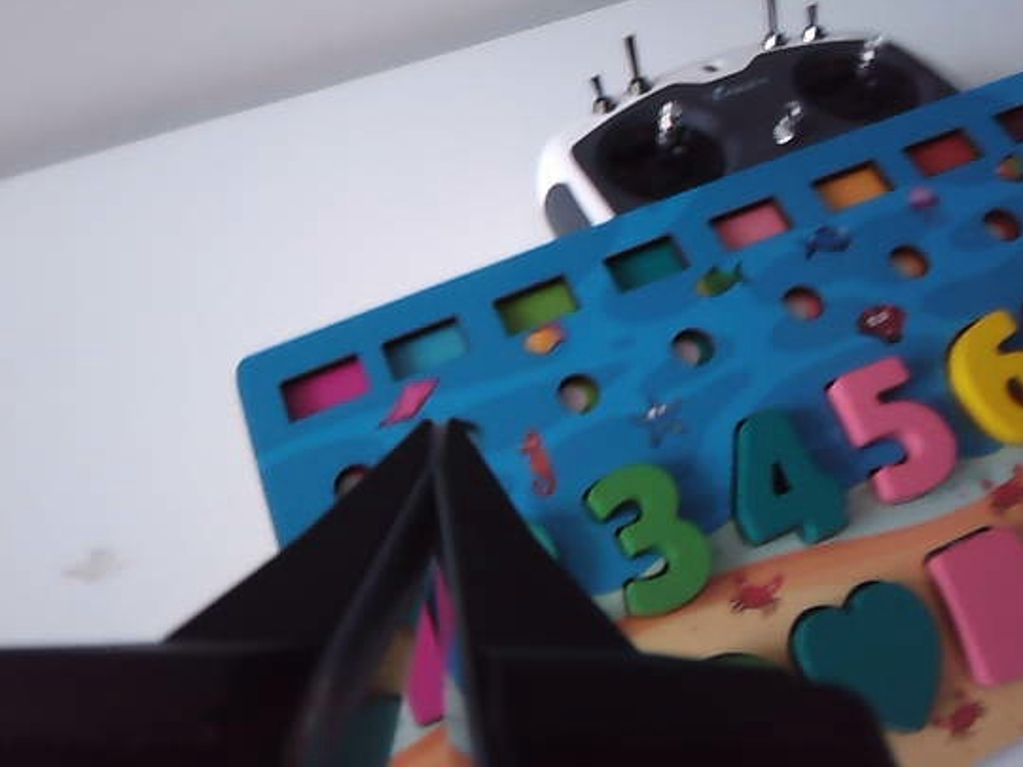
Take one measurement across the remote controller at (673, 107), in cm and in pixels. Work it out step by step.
Actual span ≈ 13.9 cm
Opposite edges: (543, 155), (872, 36)
Apparent span = √((872 − 543)² + (155 − 36)²) = 350 px
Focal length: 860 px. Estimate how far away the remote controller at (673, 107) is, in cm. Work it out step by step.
Distance = focal length × actual span / apparent span = 860 × 13.9 / 350 = 34.2 cm
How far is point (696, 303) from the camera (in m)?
0.26
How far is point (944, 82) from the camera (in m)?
0.33
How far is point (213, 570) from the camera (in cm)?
28.9
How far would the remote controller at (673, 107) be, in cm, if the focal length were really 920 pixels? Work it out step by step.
Distance = focal length × actual span / apparent span = 920 × 13.9 / 350 = 36.5 cm
